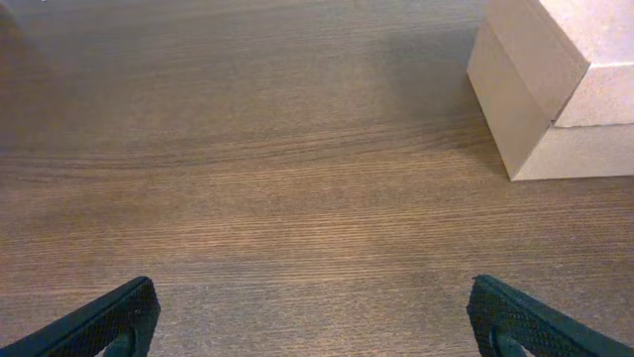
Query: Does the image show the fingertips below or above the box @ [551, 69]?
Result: below
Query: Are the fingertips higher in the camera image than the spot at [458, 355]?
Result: yes
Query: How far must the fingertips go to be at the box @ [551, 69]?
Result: approximately 0.189 metres
